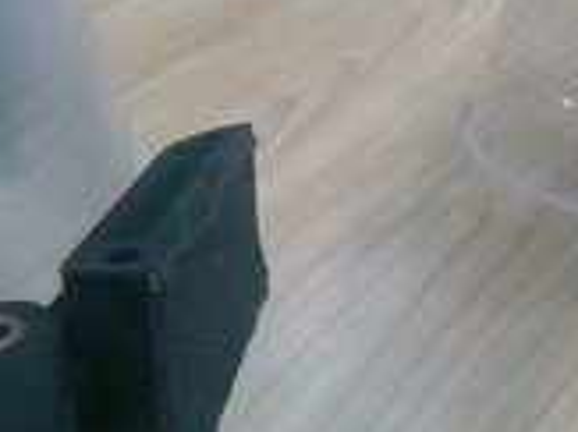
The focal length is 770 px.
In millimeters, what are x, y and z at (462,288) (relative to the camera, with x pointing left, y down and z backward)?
(-55, 23, -241)

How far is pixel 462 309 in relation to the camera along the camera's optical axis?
235mm

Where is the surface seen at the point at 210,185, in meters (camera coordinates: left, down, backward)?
(0.009, -0.004, -0.091)

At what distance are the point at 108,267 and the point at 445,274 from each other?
18.5cm

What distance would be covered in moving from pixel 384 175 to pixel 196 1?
0.143m

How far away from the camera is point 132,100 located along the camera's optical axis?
31.1 cm

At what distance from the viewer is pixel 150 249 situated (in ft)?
0.247

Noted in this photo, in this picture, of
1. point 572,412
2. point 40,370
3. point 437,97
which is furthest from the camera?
point 437,97

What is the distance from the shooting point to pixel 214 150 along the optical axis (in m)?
0.098

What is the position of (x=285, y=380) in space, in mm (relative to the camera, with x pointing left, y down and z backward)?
(0, 46, -221)

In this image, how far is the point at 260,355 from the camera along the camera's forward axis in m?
0.227

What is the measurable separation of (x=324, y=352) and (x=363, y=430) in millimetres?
27

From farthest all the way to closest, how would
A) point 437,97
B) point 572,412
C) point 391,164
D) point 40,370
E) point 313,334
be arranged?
point 437,97 > point 391,164 > point 313,334 > point 572,412 > point 40,370

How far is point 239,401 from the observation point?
0.713ft

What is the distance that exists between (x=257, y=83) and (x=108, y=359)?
0.251 metres

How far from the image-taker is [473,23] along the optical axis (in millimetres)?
348

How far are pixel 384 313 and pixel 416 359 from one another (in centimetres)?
1.8

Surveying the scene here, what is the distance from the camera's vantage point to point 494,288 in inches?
9.46

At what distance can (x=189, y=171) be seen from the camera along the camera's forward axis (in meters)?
0.092

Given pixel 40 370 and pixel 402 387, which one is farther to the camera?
pixel 402 387

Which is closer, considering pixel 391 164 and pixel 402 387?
pixel 402 387

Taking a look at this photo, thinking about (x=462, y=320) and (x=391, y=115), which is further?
(x=391, y=115)

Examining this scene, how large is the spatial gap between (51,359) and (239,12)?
0.306m
